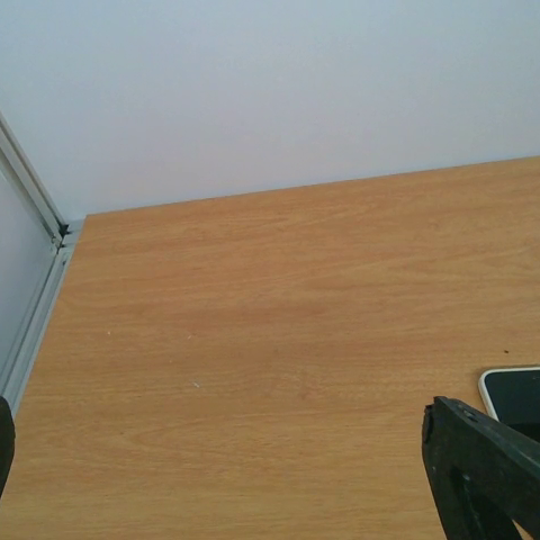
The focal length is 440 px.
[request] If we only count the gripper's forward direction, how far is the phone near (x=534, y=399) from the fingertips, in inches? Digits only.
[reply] 8.6
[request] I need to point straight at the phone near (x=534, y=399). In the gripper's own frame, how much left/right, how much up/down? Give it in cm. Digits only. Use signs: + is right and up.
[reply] [26.9, -19.2]
